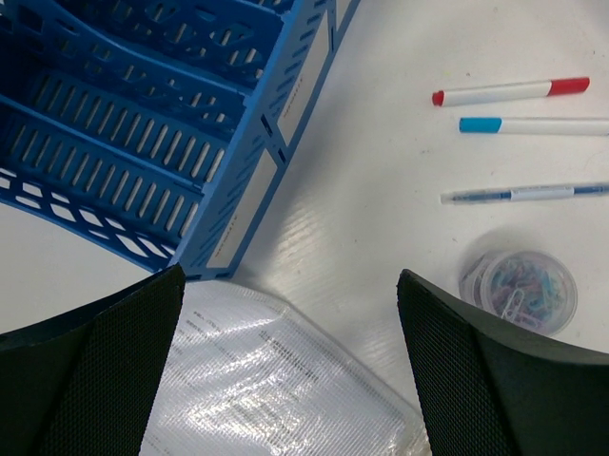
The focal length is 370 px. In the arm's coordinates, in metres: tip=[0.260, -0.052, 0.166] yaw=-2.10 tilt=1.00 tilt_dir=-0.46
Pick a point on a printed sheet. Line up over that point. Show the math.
Printed sheet: pixel (266, 380)
Where the gripper would land: (317, 274)
Offset right in the picture ≈ -0.040 m
Offset up in the picture ≈ -0.086 m
Picture right, in the arm's axes = (cos(yaw), sin(yaw)) = (cos(-2.10), sin(-2.10)) = (-0.505, -0.863)
Picture up, in the arm's axes = (-sin(yaw), cos(yaw)) = (0.863, -0.505)
Move = offset right * picture right + offset up * picture up = -0.040 * (-0.505, -0.863) + (-0.086) * (0.863, -0.505) = (-0.054, 0.078) m
New position = tip + move = (0.260, -0.052) + (-0.054, 0.078) = (0.206, 0.026) m
Length of the move = sqrt((-0.054)^2 + 0.078^2) = 0.095 m
Lined up before the move (within 0.02 m)? 0.095 >= 0.02, so no
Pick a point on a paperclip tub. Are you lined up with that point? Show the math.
Paperclip tub: pixel (527, 290)
Where the gripper would land: (317, 274)
Offset right in the picture ≈ 0.145 m
Offset up in the picture ≈ -0.009 m
Picture right, in the arm's axes = (cos(yaw), sin(yaw)) = (cos(-2.10), sin(-2.10)) = (-0.505, -0.863)
Picture up, in the arm's axes = (-sin(yaw), cos(yaw)) = (0.863, -0.505)
Move = offset right * picture right + offset up * picture up = 0.145 * (-0.505, -0.863) + (-0.009) * (0.863, -0.505) = (-0.081, -0.121) m
New position = tip + move = (0.260, -0.052) + (-0.081, -0.121) = (0.179, -0.173) m
Length of the move = sqrt((-0.081)^2 + (-0.121)^2) = 0.146 m
Lined up (within 0.02 m)? 0.146 >= 0.02, so no
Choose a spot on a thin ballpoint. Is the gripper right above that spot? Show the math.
Thin ballpoint: pixel (527, 193)
Where the gripper would land: (317, 274)
Offset right in the picture ≈ 0.168 m
Offset up in the picture ≈ 0.066 m
Picture right, in the arm's axes = (cos(yaw), sin(yaw)) = (cos(-2.10), sin(-2.10)) = (-0.505, -0.863)
Picture up, in the arm's axes = (-sin(yaw), cos(yaw)) = (0.863, -0.505)
Move = offset right * picture right + offset up * picture up = 0.168 * (-0.505, -0.863) + 0.066 * (0.863, -0.505) = (-0.028, -0.178) m
New position = tip + move = (0.260, -0.052) + (-0.028, -0.178) = (0.232, -0.230) m
Length of the move = sqrt((-0.028)^2 + (-0.178)^2) = 0.180 m
Lined up (within 0.02 m)? 0.180 >= 0.02, so no
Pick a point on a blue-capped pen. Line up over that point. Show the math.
Blue-capped pen: pixel (534, 125)
Where the gripper would land: (317, 274)
Offset right in the picture ≈ 0.178 m
Offset up in the picture ≈ 0.122 m
Picture right, in the arm's axes = (cos(yaw), sin(yaw)) = (cos(-2.10), sin(-2.10)) = (-0.505, -0.863)
Picture up, in the arm's axes = (-sin(yaw), cos(yaw)) = (0.863, -0.505)
Move = offset right * picture right + offset up * picture up = 0.178 * (-0.505, -0.863) + 0.122 * (0.863, -0.505) = (0.015, -0.215) m
New position = tip + move = (0.260, -0.052) + (0.015, -0.215) = (0.275, -0.267) m
Length of the move = sqrt(0.015^2 + (-0.215)^2) = 0.216 m
Lined up before the move (within 0.02 m)? 0.216 >= 0.02, so no
